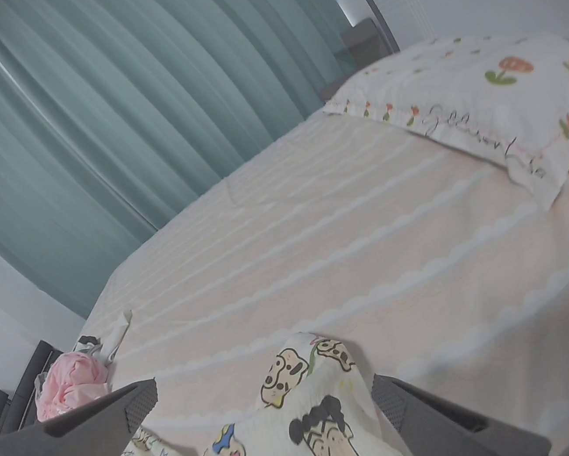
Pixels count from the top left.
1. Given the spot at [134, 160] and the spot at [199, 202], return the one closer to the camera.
The spot at [199, 202]
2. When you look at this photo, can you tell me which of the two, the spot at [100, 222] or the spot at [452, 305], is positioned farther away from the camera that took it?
The spot at [100, 222]
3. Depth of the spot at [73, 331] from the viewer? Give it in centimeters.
About 161.6cm
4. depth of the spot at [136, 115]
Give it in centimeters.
About 106.2cm
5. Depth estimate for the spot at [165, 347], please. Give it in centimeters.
About 31.9cm
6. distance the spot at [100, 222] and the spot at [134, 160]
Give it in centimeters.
About 57.1cm
